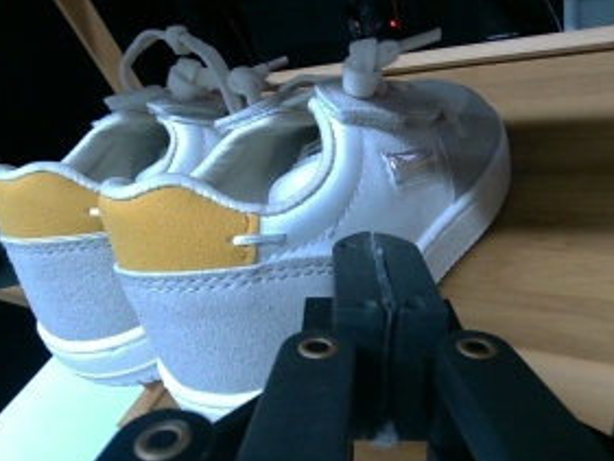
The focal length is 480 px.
Of the spot at [534, 309] and the spot at [217, 221], the lower depth value goes to the spot at [217, 221].
Of the spot at [230, 20] and the spot at [18, 219], the one farther from the camera is the spot at [230, 20].
Comparing the spot at [1, 438] and the spot at [497, 103], the smaller distance from the camera belongs to the spot at [497, 103].
In camera coordinates, the spot at [483, 36] has a depth of 180.9 cm.
